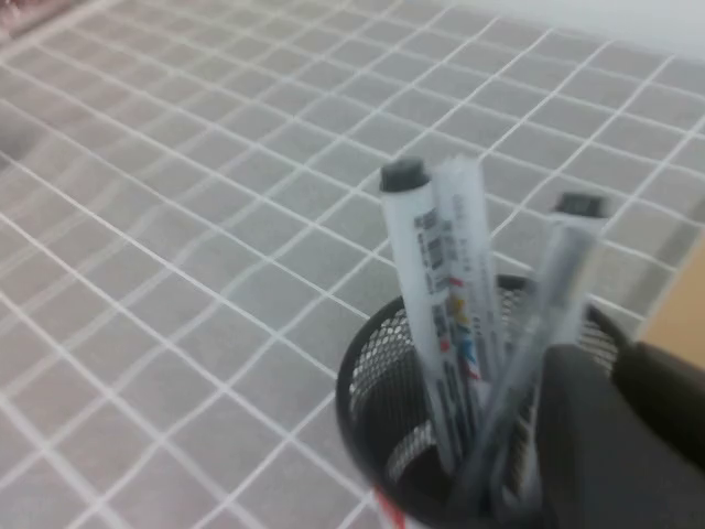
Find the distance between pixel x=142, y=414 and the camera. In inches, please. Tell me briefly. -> Maybe 13.7 inches.
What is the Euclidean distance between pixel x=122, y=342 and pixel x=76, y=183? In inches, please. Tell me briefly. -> Estimated: 7.4 inches.
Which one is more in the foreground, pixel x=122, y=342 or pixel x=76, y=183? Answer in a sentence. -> Pixel x=122, y=342 is the nearer one.
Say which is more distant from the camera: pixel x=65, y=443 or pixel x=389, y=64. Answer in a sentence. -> I think pixel x=389, y=64.
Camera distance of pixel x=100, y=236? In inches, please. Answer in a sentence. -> Its depth is about 18.3 inches.
